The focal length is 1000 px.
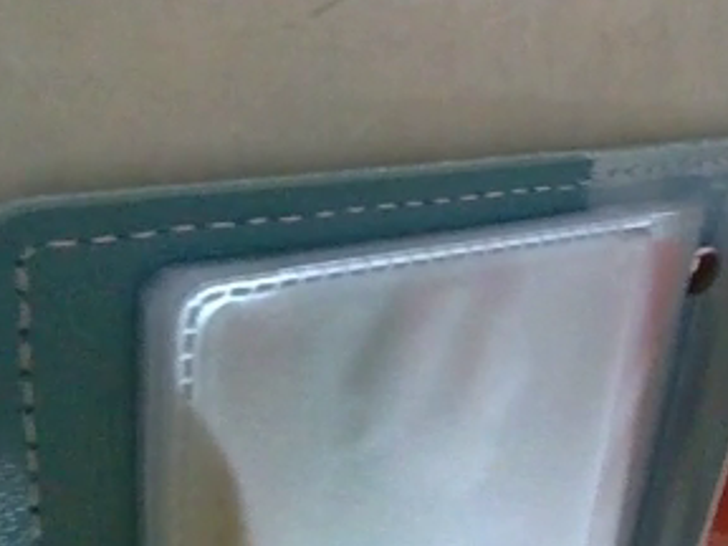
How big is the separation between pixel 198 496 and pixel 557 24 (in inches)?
2.19

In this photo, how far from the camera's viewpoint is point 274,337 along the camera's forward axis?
0.080 metres

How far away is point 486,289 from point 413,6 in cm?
2.6

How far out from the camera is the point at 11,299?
0.074 m

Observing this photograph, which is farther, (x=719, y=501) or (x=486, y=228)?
(x=719, y=501)

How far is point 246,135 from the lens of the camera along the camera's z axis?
8.3cm

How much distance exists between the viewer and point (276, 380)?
8.1 cm

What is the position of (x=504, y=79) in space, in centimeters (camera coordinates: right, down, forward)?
(1.4, -1.9, 9.6)

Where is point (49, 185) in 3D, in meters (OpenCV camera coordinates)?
(-0.023, -0.006, 0.075)

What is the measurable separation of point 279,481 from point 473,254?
0.026 m

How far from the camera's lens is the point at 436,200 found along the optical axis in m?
0.092

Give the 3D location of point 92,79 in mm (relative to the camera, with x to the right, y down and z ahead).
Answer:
(-20, -14, 75)

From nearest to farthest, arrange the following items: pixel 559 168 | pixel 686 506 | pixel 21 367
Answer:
pixel 21 367, pixel 559 168, pixel 686 506

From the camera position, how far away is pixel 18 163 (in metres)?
0.074

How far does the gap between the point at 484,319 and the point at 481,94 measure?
0.071 feet

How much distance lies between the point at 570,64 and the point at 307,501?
1.97 inches

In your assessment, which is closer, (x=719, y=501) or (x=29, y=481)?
(x=29, y=481)

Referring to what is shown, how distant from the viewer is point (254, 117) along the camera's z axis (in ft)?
0.271

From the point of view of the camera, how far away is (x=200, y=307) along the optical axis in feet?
0.247

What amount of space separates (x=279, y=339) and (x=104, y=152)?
0.020 metres

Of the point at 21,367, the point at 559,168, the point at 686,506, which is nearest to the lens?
the point at 21,367

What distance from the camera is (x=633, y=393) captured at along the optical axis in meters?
0.109

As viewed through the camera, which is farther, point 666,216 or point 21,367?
point 666,216
